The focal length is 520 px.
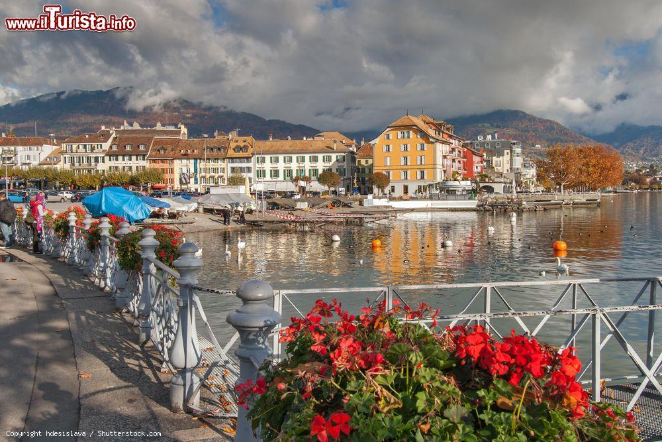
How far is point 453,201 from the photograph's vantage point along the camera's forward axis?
253ft

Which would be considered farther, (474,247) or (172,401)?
(474,247)

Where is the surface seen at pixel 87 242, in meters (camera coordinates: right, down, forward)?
(-5.43, 0.47, 11.56)

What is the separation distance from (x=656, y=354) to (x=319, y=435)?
1337 centimetres

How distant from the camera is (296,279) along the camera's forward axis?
2300 centimetres

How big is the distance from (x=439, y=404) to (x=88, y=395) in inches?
170

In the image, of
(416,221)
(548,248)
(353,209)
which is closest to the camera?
(548,248)

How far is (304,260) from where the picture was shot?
2900 cm

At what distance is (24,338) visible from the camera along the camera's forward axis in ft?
22.9

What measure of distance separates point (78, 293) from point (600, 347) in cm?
887

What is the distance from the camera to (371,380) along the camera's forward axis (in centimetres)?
215

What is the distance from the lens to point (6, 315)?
26.6ft

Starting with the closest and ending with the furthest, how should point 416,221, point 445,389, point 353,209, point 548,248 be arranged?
1. point 445,389
2. point 548,248
3. point 416,221
4. point 353,209

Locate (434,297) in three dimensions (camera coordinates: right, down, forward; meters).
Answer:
(3.73, 2.77, 18.72)

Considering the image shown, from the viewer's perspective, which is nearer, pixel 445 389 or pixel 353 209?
pixel 445 389

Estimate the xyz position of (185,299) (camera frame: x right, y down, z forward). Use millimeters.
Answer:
(-1395, 756, 4988)

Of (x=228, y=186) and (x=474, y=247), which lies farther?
(x=228, y=186)

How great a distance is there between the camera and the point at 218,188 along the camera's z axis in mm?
70188

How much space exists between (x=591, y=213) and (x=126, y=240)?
248 feet

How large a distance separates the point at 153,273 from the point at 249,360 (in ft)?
12.6

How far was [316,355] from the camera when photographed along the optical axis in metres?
2.52

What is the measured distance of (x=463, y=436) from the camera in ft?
6.50

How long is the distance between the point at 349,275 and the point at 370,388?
2211 centimetres
